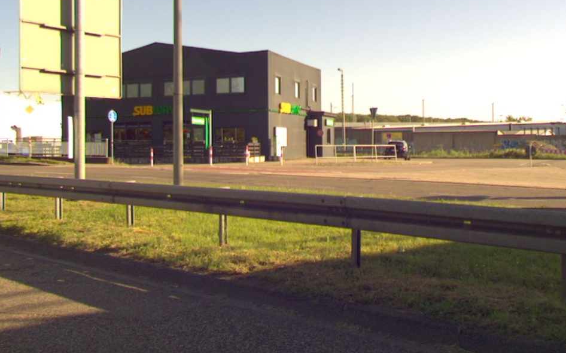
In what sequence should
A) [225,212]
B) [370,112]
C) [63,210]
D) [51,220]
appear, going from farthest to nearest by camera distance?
[370,112] → [63,210] → [51,220] → [225,212]

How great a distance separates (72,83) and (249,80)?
88.9ft

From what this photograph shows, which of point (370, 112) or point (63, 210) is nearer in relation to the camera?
point (63, 210)

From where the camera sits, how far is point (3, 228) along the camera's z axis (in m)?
9.33

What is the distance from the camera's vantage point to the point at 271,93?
132 ft

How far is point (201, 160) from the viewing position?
1529 inches

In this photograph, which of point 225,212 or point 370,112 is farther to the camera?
point 370,112

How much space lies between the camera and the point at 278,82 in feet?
137

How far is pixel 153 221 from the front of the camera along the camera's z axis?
9.64 meters

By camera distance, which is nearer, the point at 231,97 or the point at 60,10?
the point at 60,10

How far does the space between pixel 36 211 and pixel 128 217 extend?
3.06 metres

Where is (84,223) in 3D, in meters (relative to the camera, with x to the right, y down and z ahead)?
(-3.09, 0.70, 9.55)

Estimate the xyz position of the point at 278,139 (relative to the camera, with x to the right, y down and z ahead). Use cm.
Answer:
(-27, -244, 4005)

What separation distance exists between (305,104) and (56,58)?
1324 inches

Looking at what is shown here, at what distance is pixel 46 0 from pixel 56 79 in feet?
5.55

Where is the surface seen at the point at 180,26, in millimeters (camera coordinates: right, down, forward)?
(-1965, -2829, 11439)

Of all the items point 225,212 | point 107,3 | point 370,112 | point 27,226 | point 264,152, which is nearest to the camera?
point 225,212

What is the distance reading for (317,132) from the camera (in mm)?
46857

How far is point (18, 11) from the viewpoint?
41.3 feet

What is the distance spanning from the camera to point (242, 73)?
40608mm

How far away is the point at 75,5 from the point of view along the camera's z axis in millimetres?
13419

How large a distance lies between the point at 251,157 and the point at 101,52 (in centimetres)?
2355

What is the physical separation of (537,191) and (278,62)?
2705cm
